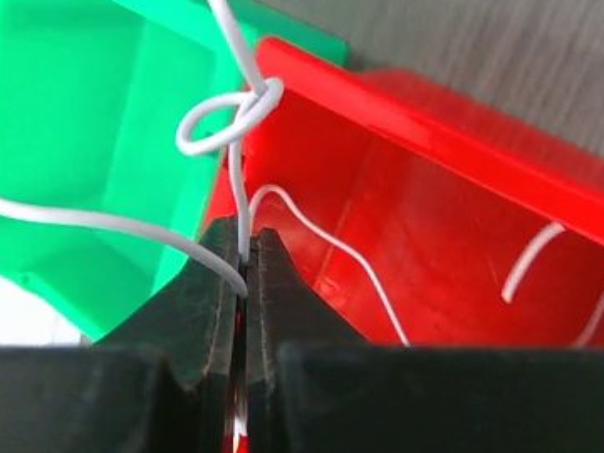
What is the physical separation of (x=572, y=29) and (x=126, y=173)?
0.204 meters

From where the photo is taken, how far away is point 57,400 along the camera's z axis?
0.109 feet

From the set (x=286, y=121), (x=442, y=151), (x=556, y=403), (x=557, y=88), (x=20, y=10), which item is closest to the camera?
(x=556, y=403)

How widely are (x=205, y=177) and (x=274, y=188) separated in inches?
0.85

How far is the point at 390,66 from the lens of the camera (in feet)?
0.767

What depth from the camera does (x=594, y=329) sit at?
21.7 cm

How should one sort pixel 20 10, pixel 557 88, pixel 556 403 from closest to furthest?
pixel 556 403 < pixel 557 88 < pixel 20 10

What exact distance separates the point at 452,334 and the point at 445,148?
4.44 inches

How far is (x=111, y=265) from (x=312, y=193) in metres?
0.143

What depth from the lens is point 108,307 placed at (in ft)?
0.979

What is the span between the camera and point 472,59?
0.219m

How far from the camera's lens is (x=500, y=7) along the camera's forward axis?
210 millimetres

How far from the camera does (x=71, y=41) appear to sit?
25.4cm

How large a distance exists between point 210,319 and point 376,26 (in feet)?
0.554

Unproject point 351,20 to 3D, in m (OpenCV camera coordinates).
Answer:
(0.018, -0.076, 0.237)

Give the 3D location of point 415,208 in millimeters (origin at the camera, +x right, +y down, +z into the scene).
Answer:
(40, -7, 239)

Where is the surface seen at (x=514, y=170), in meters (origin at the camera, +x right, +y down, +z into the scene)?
(0.044, -0.012, 0.141)

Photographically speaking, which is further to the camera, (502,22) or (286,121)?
(502,22)

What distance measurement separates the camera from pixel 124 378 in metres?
0.036

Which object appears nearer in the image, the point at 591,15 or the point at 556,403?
the point at 556,403

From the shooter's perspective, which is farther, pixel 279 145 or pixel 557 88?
pixel 557 88

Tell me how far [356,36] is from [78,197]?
15.5 centimetres

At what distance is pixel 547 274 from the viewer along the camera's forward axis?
22.0 cm
